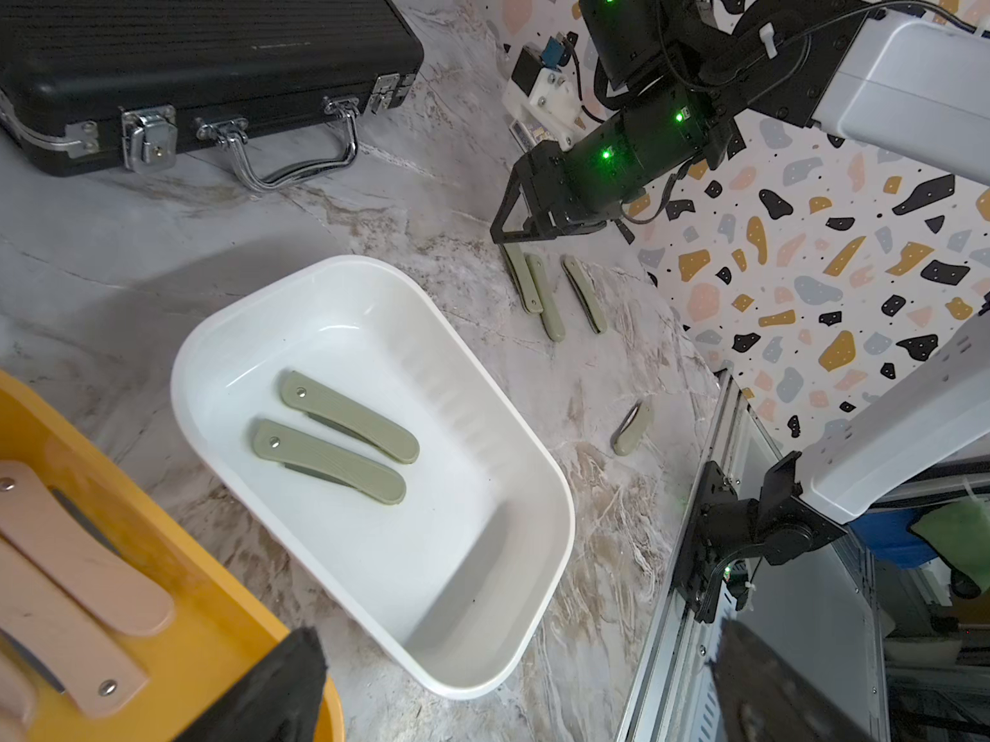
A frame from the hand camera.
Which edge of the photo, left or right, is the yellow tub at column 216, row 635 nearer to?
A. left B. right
A
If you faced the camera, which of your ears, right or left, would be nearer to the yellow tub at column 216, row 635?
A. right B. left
A
